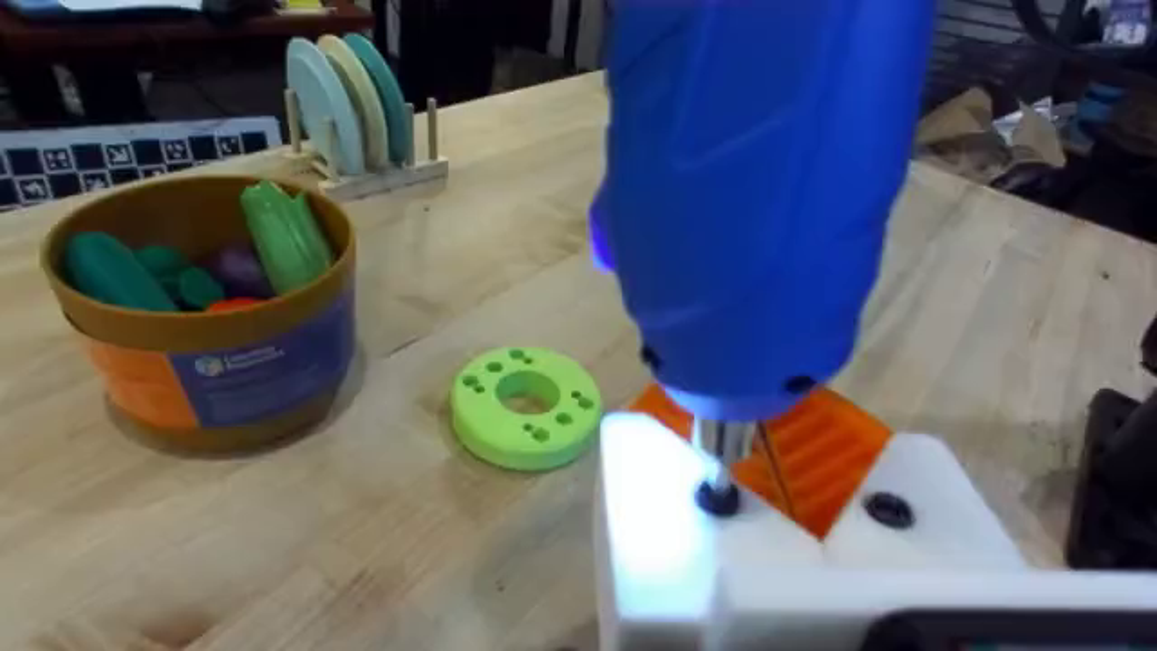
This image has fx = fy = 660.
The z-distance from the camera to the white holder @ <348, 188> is 575 mm.
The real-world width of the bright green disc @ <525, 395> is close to 85 mm.
